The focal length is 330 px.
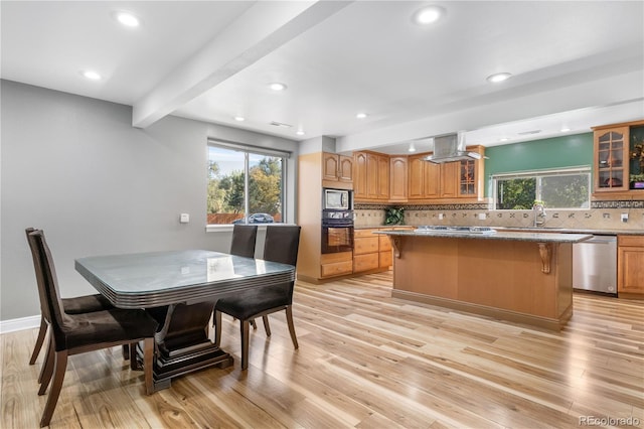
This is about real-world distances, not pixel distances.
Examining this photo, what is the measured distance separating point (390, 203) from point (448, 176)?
4.63ft

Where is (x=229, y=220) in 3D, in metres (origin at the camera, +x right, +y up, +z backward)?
(-1.36, -0.08, -4.91)

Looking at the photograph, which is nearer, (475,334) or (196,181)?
(475,334)

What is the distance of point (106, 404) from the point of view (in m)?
1.91

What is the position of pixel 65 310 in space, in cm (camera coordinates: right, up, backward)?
(-170, -64, -221)

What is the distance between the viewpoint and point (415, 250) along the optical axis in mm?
4230

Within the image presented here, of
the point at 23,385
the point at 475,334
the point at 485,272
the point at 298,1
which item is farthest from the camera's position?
the point at 485,272

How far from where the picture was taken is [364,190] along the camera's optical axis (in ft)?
20.4

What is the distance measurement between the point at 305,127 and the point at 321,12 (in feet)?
10.3

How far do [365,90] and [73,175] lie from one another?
3172mm

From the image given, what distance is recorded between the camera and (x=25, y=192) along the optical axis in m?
3.21

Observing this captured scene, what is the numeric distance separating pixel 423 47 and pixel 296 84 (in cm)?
122

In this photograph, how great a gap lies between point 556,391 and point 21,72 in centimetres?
482

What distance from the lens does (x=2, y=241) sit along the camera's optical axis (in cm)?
311

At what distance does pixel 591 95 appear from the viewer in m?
3.09

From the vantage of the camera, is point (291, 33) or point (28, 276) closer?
point (291, 33)

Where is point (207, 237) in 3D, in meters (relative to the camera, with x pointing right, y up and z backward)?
(-1.56, -0.31, -4.54)

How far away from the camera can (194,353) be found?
7.54 feet

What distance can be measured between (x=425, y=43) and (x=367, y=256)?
4.10m

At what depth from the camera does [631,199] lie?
15.4 feet

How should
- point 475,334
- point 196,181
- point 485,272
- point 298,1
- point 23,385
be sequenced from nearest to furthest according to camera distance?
point 298,1 < point 23,385 < point 475,334 < point 485,272 < point 196,181

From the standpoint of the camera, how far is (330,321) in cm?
338

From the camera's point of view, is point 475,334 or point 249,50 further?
point 475,334
